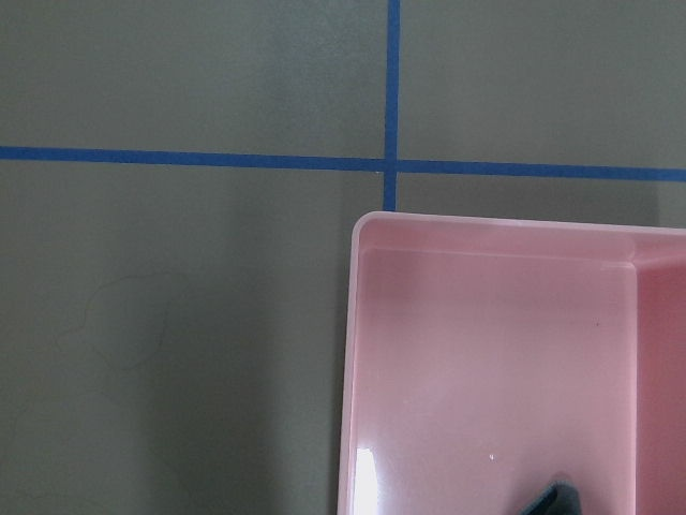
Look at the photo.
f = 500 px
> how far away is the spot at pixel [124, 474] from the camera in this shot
0.369 meters.
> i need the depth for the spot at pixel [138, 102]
0.391 meters.
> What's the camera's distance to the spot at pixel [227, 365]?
0.378 meters.
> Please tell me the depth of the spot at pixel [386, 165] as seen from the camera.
0.394 meters.
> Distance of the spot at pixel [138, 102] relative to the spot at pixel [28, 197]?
0.112 meters.
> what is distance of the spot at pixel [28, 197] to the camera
0.382 meters.
